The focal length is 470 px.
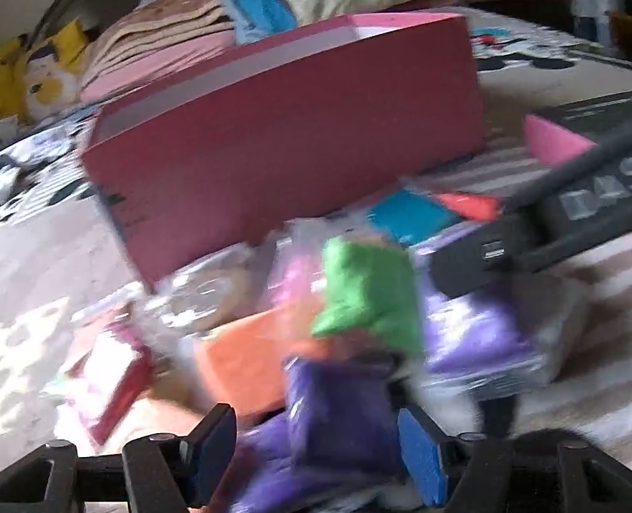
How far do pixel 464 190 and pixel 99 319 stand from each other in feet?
0.782

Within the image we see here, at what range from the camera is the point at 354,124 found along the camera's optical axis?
0.962 ft

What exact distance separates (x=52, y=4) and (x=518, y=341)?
2.098 m

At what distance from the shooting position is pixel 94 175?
251 millimetres

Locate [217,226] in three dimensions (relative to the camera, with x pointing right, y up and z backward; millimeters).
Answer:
(-62, 20, -292)

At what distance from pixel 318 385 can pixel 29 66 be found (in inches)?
73.51

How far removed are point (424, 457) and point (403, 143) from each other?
0.246m

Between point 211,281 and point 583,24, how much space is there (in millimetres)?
1821

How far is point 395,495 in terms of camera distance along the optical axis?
0.145 m

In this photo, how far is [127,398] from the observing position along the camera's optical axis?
183 mm

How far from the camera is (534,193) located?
94 mm

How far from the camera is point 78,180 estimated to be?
59.8 centimetres

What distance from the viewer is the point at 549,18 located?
4.736ft

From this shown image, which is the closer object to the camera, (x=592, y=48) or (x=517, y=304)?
(x=517, y=304)

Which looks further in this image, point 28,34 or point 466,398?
point 28,34

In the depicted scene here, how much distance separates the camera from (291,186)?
0.298 m

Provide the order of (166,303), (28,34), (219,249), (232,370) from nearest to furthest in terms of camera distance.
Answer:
1. (232,370)
2. (166,303)
3. (219,249)
4. (28,34)

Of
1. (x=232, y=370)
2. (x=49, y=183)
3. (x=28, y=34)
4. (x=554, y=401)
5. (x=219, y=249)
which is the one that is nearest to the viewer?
(x=554, y=401)

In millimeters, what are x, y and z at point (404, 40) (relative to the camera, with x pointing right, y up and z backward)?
(56, 141, -279)

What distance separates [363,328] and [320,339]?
0.017m

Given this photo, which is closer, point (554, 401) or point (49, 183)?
point (554, 401)

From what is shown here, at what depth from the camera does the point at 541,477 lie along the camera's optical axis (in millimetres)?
83

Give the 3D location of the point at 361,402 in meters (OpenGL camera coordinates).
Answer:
(0.015, -0.048, -0.151)
